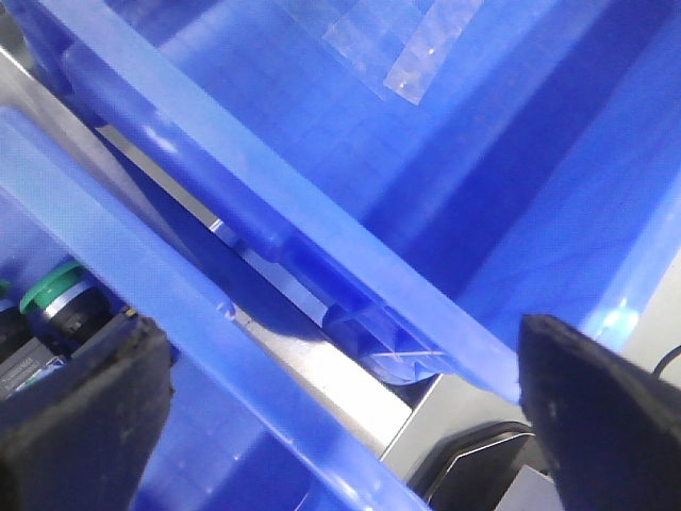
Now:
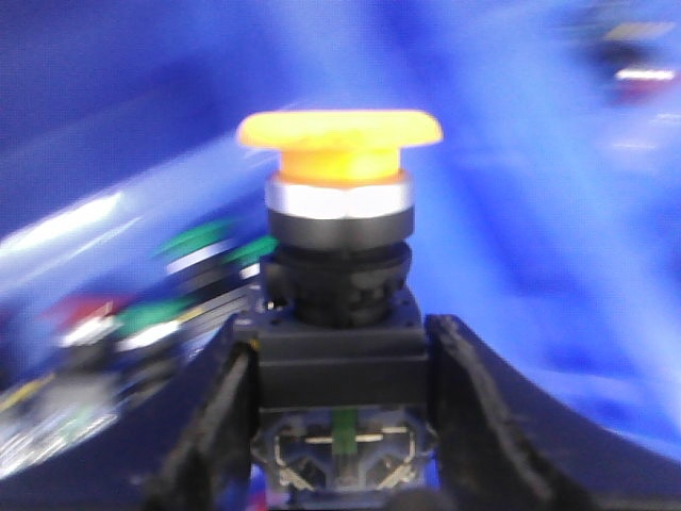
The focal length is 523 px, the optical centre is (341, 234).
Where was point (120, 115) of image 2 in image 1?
out of view
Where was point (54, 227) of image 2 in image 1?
out of view
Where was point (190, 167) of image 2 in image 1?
out of view
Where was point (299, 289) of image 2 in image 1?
moved
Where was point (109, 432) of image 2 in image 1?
on the gripper
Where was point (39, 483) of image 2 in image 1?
on the gripper
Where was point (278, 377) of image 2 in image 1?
moved
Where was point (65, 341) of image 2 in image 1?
out of view
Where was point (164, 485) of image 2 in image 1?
on the gripper
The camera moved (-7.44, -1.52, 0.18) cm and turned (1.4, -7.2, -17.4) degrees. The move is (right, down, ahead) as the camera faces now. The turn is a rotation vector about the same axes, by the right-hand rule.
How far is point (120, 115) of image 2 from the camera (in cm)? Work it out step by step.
Match in image 1: out of view, so can't triangulate
Depth by eye ≈ 30.7 cm
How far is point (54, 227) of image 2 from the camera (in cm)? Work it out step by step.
Match in image 1: out of view, so can't triangulate
Depth by eye ≈ 29.4 cm
